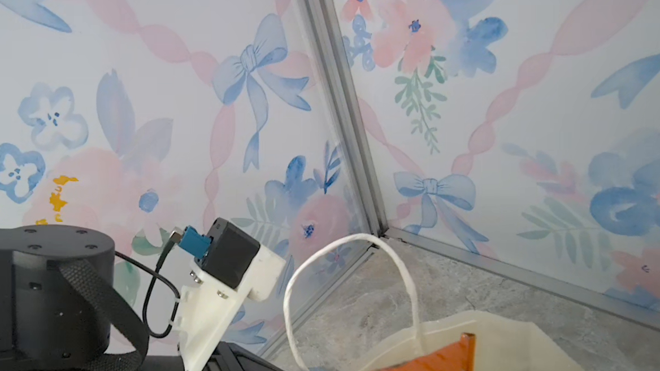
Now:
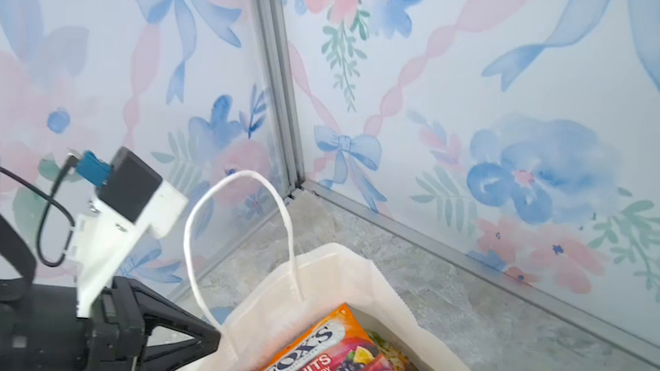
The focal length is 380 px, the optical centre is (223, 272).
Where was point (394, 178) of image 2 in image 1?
[494, 216]
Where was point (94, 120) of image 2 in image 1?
[179, 196]
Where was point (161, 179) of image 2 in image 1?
[259, 245]
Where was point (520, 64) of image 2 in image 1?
[641, 77]
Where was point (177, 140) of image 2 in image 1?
[254, 204]
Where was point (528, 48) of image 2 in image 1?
[649, 59]
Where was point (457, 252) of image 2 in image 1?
[591, 292]
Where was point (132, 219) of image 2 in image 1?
[233, 286]
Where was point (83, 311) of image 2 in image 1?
out of view
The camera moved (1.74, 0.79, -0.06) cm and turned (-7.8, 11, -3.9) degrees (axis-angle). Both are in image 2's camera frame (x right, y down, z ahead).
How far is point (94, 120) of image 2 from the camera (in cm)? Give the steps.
Match in image 1: (179, 196)
Lens distortion: small, but non-square pixels can throw off triangulation
Depth by eye ~ 52.8 cm
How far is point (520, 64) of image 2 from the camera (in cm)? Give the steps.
Match in image 1: (641, 77)
Lens distortion: small, but non-square pixels can throw off triangulation
Depth by eye ~ 39.6 cm
